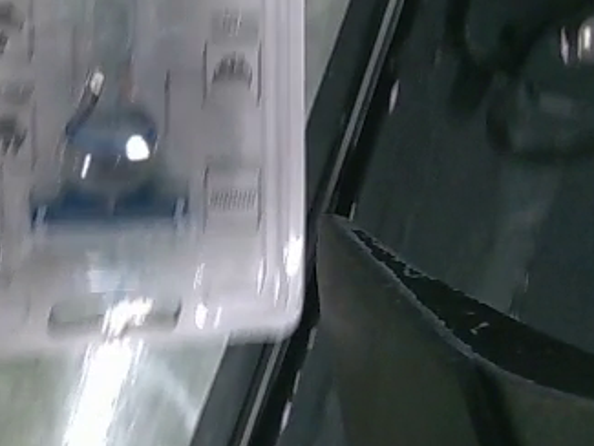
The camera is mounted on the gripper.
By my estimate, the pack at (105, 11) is 181 mm from the camera.
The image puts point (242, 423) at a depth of 220 mm.
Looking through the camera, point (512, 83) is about 224 mm away.
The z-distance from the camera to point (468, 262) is 232 mm.
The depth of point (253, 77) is 199 mm.
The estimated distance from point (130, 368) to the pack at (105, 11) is 100 mm.
